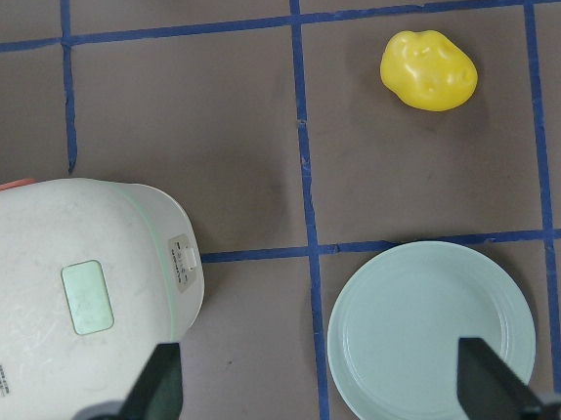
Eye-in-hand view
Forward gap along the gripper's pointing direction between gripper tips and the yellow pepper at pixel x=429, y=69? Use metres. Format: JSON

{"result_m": 0.272}

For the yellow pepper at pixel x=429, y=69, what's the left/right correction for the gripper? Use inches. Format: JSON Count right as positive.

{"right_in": 4.8}

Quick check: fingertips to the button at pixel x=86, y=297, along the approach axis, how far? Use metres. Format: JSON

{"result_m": 0.126}

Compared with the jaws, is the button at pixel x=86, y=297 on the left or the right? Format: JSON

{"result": "left"}

